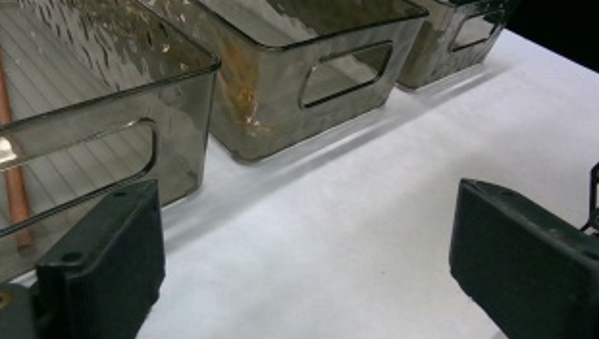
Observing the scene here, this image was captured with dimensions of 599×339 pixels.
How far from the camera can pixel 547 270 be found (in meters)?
0.071

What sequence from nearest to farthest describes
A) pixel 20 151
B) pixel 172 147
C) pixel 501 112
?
pixel 20 151, pixel 172 147, pixel 501 112

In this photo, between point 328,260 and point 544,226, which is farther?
point 328,260

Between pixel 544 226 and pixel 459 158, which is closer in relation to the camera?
pixel 544 226

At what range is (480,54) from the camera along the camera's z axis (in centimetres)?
42.2

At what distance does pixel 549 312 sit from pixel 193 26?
0.696 feet

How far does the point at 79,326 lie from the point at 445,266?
0.201 meters

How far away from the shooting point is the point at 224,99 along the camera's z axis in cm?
23.3

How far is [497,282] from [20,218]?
0.183 m

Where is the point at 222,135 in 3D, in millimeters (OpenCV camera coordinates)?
(-47, -20, 250)

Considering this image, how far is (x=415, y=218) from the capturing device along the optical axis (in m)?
0.249

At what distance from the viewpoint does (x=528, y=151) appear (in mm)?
339

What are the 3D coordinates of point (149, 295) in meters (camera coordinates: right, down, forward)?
(-0.032, 0.027, 0.086)

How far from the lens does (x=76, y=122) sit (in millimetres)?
138

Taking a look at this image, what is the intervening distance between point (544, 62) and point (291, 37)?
301 mm

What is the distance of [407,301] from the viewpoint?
204 mm

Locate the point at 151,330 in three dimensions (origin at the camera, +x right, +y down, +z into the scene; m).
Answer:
(-0.060, 0.065, 0.163)

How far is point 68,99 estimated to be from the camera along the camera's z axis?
0.251m

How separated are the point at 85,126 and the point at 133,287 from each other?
0.086 metres

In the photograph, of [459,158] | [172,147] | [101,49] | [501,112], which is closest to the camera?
[172,147]

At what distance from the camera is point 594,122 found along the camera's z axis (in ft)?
1.329

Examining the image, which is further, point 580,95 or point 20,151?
point 580,95

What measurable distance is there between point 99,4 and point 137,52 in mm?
44
